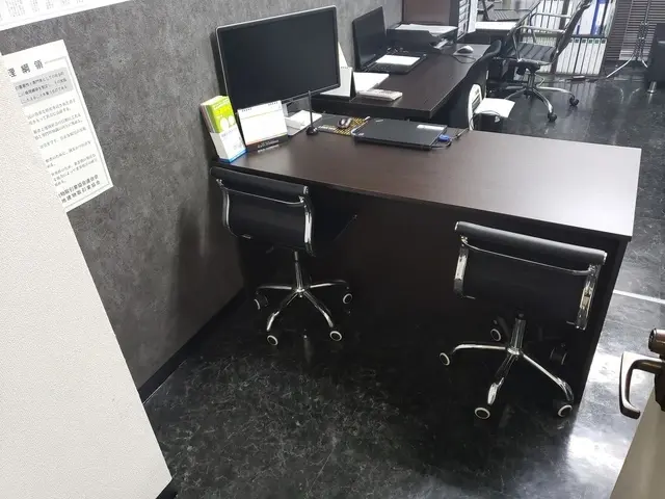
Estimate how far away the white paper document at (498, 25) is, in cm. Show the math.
Endpoints: (475, 26), (515, 26)
Real size: about 31.7 cm
Apparent size = 515 - 475 = 40 px
Focal length: about 500 px
Depth = focal length * real size / apparent size = 500 * 31.7 / 40 = 396.2 cm
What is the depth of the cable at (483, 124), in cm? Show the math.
Endpoints: (454, 139), (507, 118)
Real size: about 26.2 cm
Apparent size = sqrt((507 - 454)^2 + (139 - 118)^2) = 57 px
Depth = focal length * real size / apparent size = 500 * 26.2 / 57 = 229.8 cm
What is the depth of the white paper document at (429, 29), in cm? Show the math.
Endpoints: (394, 28), (454, 31)
Real size: about 43.5 cm
Apparent size = sqrt((454 - 394)^2 + (31 - 28)^2) = 60 px
Depth = focal length * real size / apparent size = 500 * 43.5 / 60 = 362.5 cm
